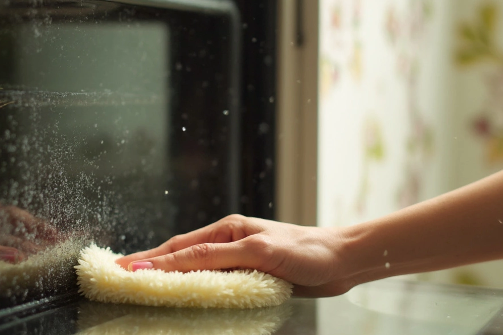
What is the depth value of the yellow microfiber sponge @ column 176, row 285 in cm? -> around 66.1 centimetres
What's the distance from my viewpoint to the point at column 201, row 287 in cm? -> around 65.8 centimetres
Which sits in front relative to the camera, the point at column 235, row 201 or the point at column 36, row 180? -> the point at column 36, row 180
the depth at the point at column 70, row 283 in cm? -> around 70.3 centimetres
